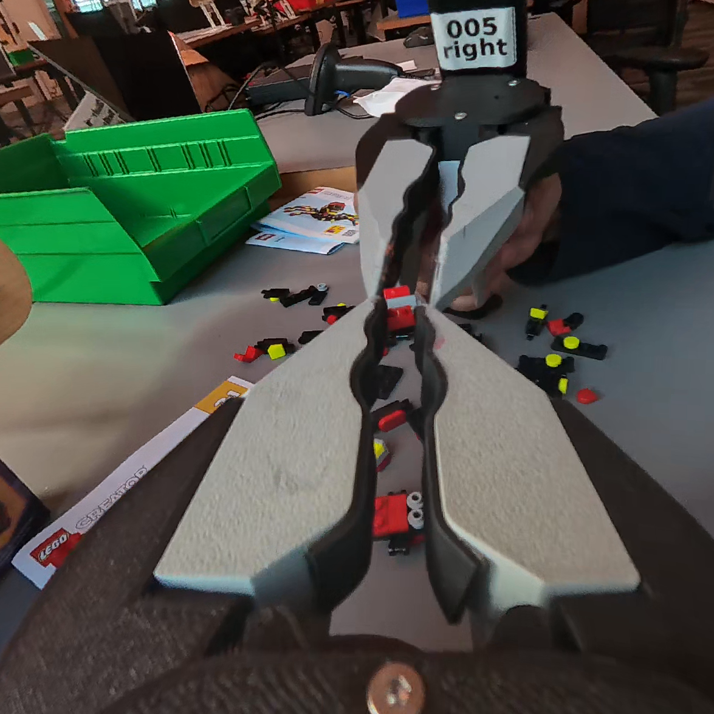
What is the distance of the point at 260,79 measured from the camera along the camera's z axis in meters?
0.979

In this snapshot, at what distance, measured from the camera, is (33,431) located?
12.38 inches

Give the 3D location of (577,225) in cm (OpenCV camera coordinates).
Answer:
(15.0, -9.0, 31.4)

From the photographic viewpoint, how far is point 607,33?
2.747m

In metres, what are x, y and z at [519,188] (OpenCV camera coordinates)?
(0.064, -0.066, 0.181)

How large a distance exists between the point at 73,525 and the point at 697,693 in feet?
0.838

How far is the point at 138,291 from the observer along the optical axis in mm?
409

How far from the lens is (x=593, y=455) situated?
8.0 centimetres

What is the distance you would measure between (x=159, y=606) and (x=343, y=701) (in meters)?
0.027

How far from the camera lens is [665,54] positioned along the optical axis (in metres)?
0.949

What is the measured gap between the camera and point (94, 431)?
302 mm

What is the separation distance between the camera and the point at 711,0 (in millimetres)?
4510

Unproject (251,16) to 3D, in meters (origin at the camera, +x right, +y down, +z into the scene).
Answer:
(-0.767, -2.612, 3.784)

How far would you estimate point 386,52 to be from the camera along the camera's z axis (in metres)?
1.244
